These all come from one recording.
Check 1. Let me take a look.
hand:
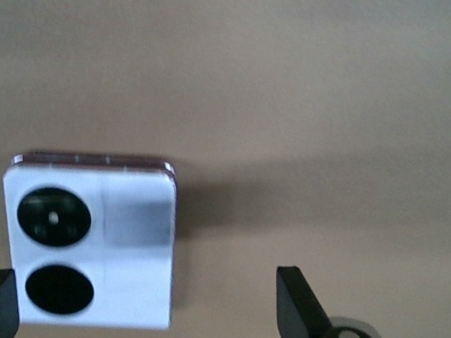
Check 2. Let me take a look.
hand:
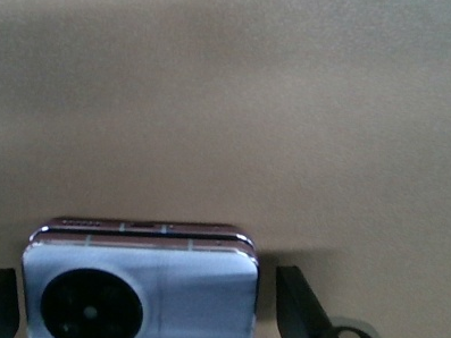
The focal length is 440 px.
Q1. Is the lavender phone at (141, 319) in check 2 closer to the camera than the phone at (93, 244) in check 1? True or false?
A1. True

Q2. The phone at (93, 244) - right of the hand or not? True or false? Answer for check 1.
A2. False

